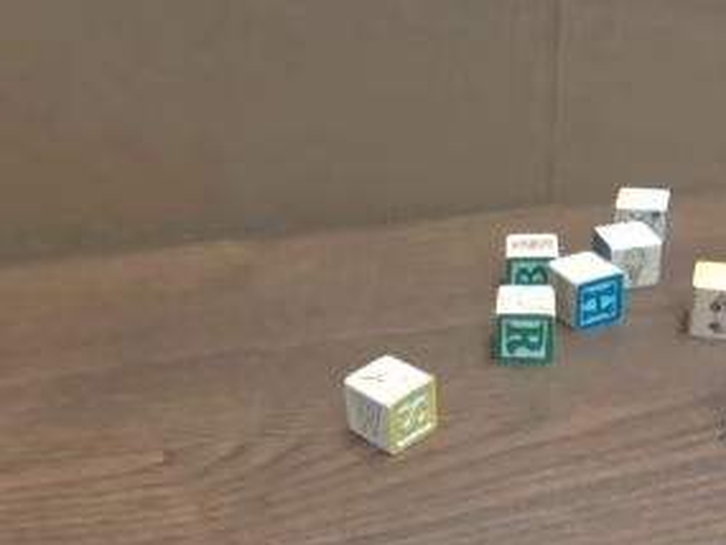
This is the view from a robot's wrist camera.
1. will need to grip the bee cube at pixel (391, 390), how wide is it
A rough figure will do.
4cm
